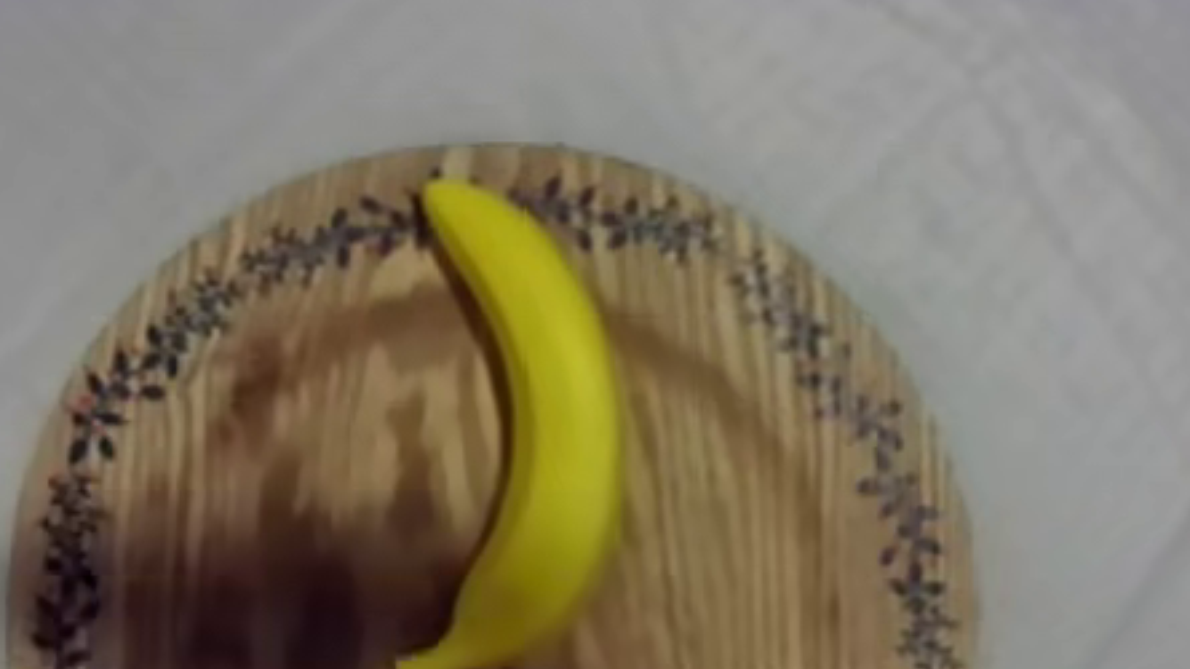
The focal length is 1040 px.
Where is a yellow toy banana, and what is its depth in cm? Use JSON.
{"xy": [538, 445], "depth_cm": 31.5}
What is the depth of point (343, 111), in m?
0.339
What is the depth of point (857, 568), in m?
0.330
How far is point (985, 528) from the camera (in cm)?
34.3
